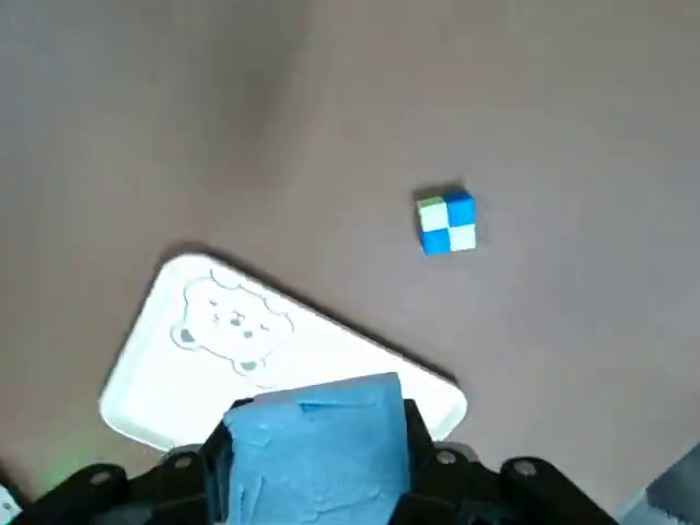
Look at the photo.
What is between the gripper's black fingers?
A light blue object with a wrinkled surface is between them.

Are the camera and pixel column 528, row 386 separated by more than 80 centimetres?
no

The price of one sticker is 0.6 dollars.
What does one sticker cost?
One sticker costs 0.6 dollars.

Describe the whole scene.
A robot's gripper reaches in from the bottom of the view over a plain brownish-grey surface. A white tray with a cartoon animal face, a small blue and white checkered cube and a light blue item can be seen.

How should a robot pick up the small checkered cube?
Close the fingers gently on two opposite sides of the cube and lift it straight up.

Would the blue foam block at column 318, row 439 be farther from the viewpoint than pixel column 102, row 454?
no

Which one is farther, camera-wise: pixel column 94, row 163 or pixel column 132, row 450?
pixel column 132, row 450

